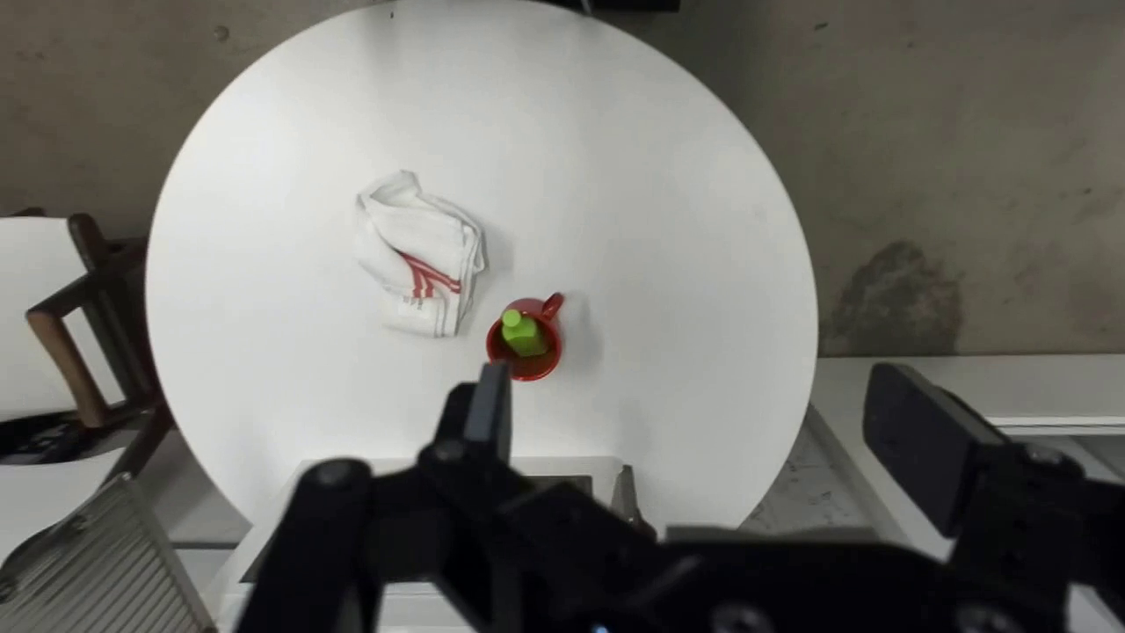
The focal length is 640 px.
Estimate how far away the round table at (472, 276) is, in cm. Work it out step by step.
Actual span ~ 63.1 cm
Endpoints: (149, 321), (801, 231)
Span in pixels = sqrt((801 - 149)**2 + (321 - 231)**2) = 658 px
Distance from the camera = focal length * actual span / span in pixels = 640 * 63.1 / 658 = 61.4 cm
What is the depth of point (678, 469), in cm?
66.1
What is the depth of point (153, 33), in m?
1.214
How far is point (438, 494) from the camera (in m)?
0.109
